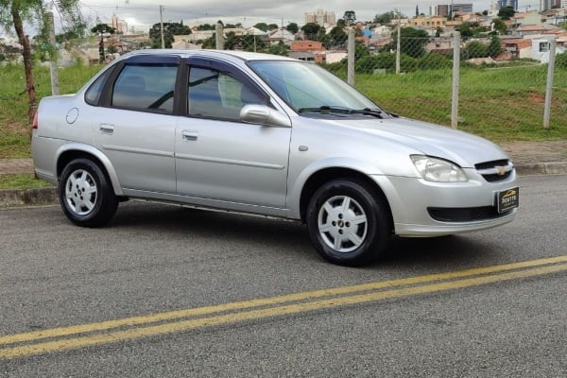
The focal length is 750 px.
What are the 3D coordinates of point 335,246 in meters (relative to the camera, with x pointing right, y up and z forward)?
(0.41, -0.45, 5.94)

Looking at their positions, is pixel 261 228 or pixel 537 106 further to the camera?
pixel 537 106

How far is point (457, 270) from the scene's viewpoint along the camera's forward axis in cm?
584

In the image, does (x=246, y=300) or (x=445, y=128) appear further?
(x=445, y=128)

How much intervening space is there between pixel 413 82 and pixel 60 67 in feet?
27.3

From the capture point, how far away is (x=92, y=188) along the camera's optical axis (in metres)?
7.29

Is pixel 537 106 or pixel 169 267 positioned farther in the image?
pixel 537 106

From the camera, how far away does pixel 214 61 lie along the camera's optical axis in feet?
22.4

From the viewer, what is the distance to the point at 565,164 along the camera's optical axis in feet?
38.9

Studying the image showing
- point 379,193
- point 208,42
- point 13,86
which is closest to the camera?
point 379,193

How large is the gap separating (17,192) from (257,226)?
317cm

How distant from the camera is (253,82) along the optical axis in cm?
649

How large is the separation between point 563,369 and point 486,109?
13.8 m

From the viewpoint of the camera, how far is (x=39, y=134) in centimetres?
766

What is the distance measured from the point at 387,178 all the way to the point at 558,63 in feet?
55.8

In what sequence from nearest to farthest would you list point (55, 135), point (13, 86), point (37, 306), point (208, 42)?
point (37, 306)
point (55, 135)
point (208, 42)
point (13, 86)

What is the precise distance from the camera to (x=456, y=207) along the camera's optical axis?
5617 millimetres

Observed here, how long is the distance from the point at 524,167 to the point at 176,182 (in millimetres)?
6612

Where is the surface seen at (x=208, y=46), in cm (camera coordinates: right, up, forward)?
(-127, 241, 1275)

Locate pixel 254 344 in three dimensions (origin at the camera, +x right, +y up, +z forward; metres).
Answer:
(-0.16, -0.87, 4.23)

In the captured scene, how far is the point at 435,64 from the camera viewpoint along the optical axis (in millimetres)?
15625

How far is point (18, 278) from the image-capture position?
557 centimetres

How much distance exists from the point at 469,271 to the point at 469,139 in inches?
44.4
